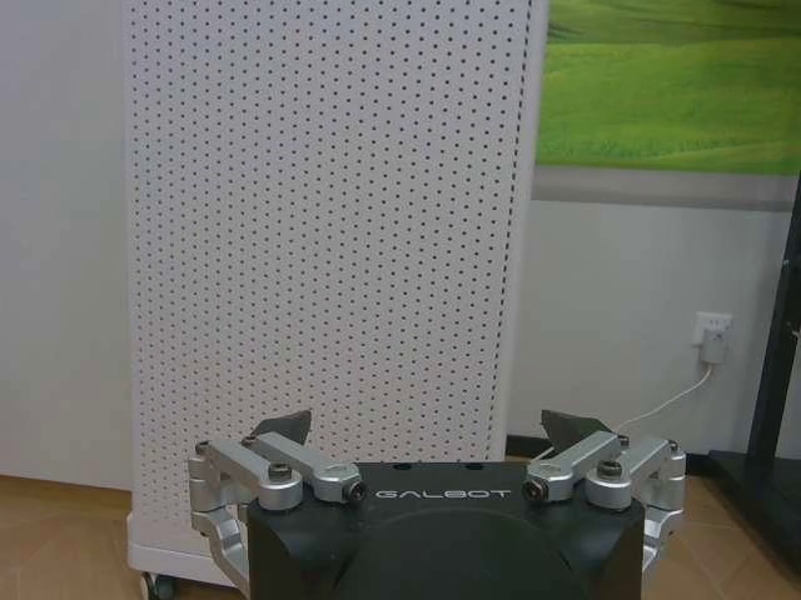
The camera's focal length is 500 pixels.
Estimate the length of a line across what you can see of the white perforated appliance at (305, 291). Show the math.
Physical span ≈ 51.7 cm
Edges: (130, 291), (515, 291)
Span in the image = 515 - 130 = 385 px
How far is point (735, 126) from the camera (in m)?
1.147
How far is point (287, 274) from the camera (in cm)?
64.3
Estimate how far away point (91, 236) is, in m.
0.855
